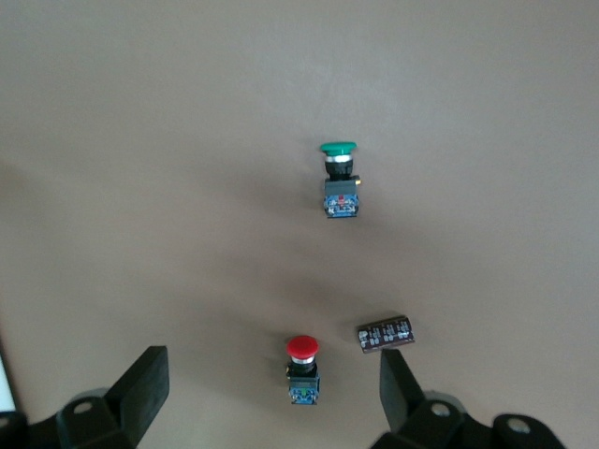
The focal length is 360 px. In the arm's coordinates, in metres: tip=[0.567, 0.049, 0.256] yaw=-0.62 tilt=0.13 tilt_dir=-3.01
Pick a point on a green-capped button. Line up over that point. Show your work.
Green-capped button: at (333, 149)
Where the gripper would land: (311, 231)
Offset right in the picture ≈ 0.025 m
Offset up in the picture ≈ 0.093 m
Picture right, in the arm's axes = (cos(yaw), sin(yaw)) = (cos(-0.62), sin(-0.62)) = (0.814, -0.581)
Picture up, in the arm's axes = (-sin(yaw), cos(yaw)) = (0.581, 0.814)
Move = offset right * picture right + offset up * picture up = 0.025 * (0.814, -0.581) + 0.093 * (0.581, 0.814) = (0.074, 0.061) m
Goal = tip + move = (0.567, 0.049) + (0.074, 0.061) = (0.641, 0.110) m
Length of the move = sqrt(0.074^2 + 0.061^2) = 0.096 m
Lined up before the move (within 0.02 m)? 0.096 >= 0.02, so no
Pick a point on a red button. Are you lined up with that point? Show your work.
Red button: at (302, 346)
Where the gripper would land: (311, 231)
Offset right in the picture ≈ -0.010 m
Offset up in the picture ≈ -0.137 m
Picture right, in the arm's axes = (cos(yaw), sin(yaw)) = (cos(-0.62), sin(-0.62)) = (0.814, -0.581)
Picture up, in the arm's axes = (-sin(yaw), cos(yaw)) = (0.581, 0.814)
Move = offset right * picture right + offset up * picture up = -0.010 * (0.814, -0.581) + (-0.137) * (0.581, 0.814) = (-0.088, -0.106) m
Goal = tip + move = (0.567, 0.049) + (-0.088, -0.106) = (0.479, -0.057) m
Length of the move = sqrt((-0.088)^2 + (-0.106)^2) = 0.138 m
Lined up (within 0.02 m)? 0.138 >= 0.02, so no
